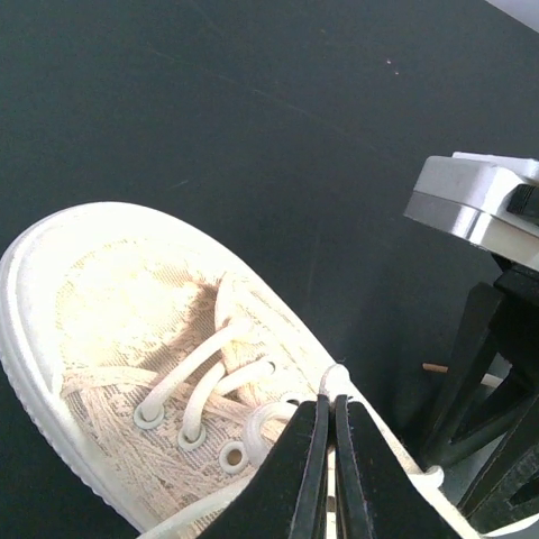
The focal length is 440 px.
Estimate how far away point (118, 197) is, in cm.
23.0
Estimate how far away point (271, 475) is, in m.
0.061
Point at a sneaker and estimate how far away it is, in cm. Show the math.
Position in the image: (143, 343)
Edge pixels: (50, 443), (236, 257)
Span in pixels = √((236 - 50)² + (443 - 257)²) = 263 px
Real span ≈ 8.9 cm
Distance from the camera = focal length · real span / span in pixels = 440 · 8.9 / 263 = 14.9 cm
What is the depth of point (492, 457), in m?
0.153
